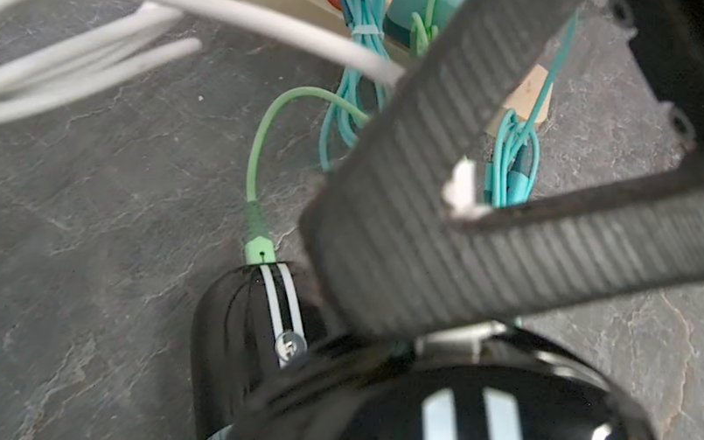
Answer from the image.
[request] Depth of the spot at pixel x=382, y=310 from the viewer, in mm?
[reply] 65 millimetres
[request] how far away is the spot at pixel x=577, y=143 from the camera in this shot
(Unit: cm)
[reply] 39.1 centimetres
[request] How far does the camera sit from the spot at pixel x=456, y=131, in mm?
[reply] 61 millimetres
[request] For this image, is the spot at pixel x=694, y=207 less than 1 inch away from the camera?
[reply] no
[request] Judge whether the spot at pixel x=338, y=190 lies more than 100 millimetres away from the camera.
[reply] no
